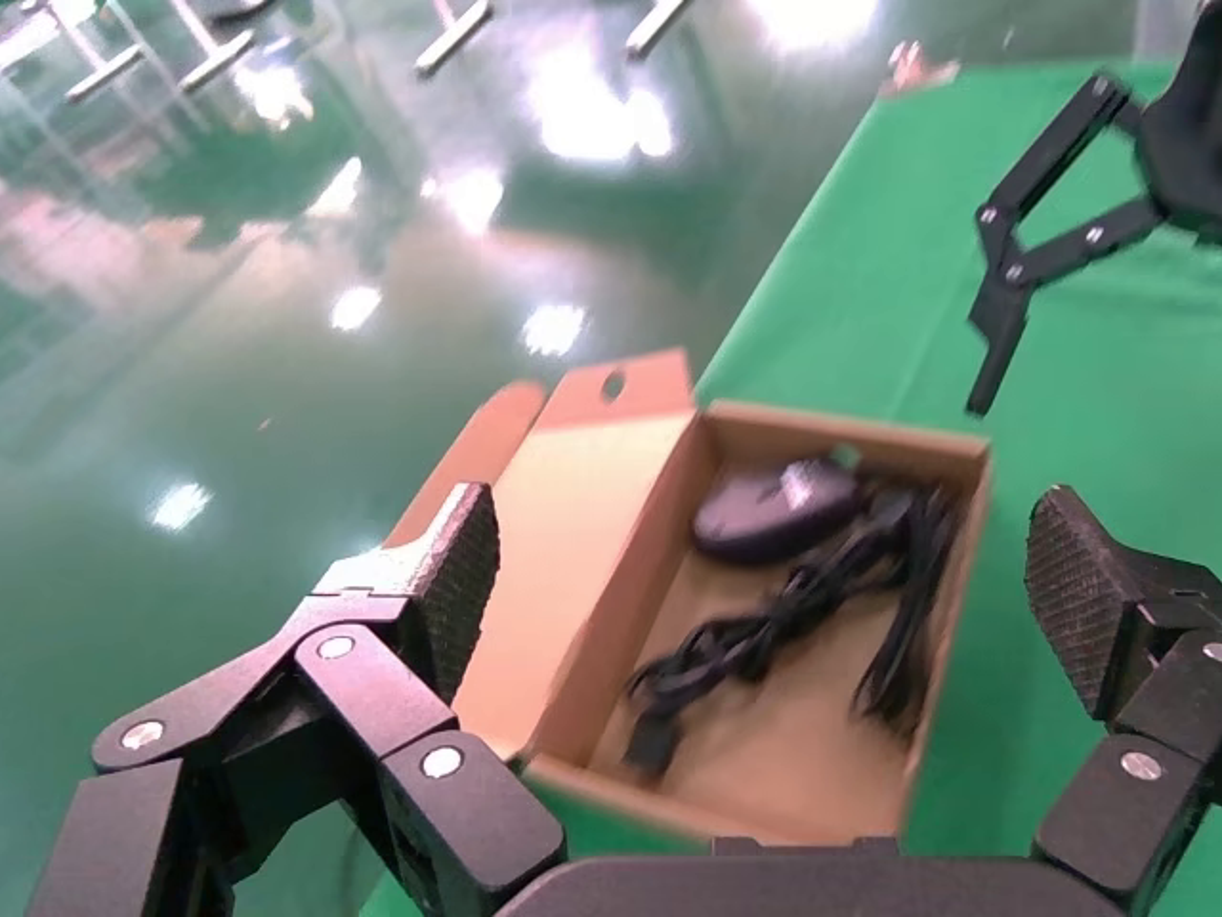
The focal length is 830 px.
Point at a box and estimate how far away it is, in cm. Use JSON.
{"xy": [600, 463], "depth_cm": 59.9}
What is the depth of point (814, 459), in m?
0.529
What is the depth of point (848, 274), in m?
0.664
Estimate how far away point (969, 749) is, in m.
0.420
